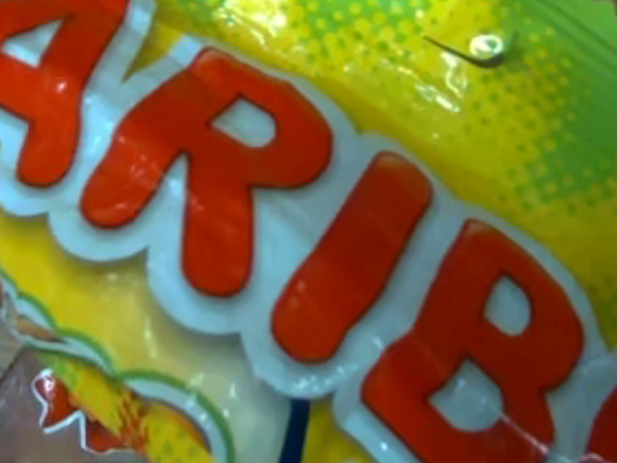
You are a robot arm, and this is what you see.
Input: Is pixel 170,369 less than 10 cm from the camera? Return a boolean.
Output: True
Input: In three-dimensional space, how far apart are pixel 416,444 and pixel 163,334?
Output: Roughly 2.7 cm.
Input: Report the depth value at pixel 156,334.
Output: Roughly 7.3 cm.
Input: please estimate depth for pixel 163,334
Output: Roughly 7.3 cm.
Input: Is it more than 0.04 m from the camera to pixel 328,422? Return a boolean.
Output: True
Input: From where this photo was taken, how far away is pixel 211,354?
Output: Roughly 7.2 cm.
